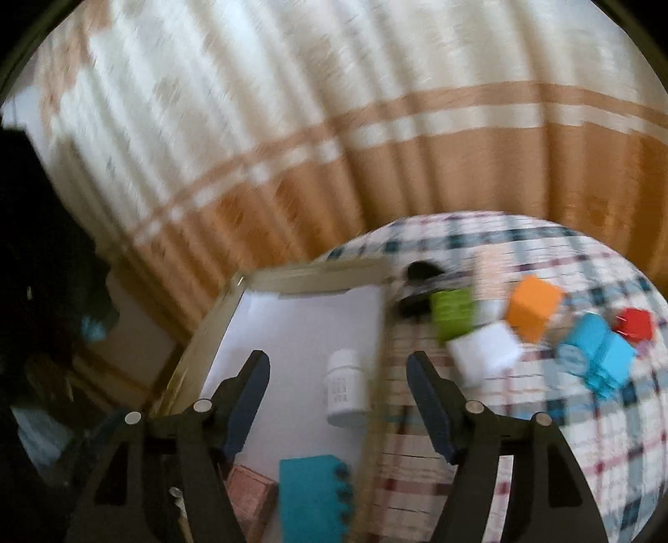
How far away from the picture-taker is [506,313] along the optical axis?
0.601 feet

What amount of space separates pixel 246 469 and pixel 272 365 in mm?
111

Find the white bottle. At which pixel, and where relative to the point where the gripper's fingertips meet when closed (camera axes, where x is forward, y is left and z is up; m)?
(345, 389), offset (0.040, -0.004, -0.034)

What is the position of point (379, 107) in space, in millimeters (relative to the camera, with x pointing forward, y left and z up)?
(300, -61, 259)

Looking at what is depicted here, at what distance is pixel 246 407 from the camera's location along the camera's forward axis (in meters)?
0.082

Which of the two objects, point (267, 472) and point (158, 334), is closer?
point (267, 472)

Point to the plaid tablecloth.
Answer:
(603, 445)

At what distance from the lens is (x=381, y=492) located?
0.137 m

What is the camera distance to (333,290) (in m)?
0.294

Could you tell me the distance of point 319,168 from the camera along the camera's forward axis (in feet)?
1.329

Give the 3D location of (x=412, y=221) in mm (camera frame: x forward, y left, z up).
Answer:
(352, -109, 96)

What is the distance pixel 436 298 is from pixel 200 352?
245mm

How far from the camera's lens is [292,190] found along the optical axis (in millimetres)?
468

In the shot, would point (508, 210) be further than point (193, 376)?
Yes

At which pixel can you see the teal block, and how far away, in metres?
(313,497), 0.117 metres

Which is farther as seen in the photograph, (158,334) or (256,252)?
(158,334)

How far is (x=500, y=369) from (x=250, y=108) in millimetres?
518

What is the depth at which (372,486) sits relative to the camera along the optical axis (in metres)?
0.121

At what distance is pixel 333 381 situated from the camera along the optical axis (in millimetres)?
177

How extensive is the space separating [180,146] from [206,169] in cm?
8.7
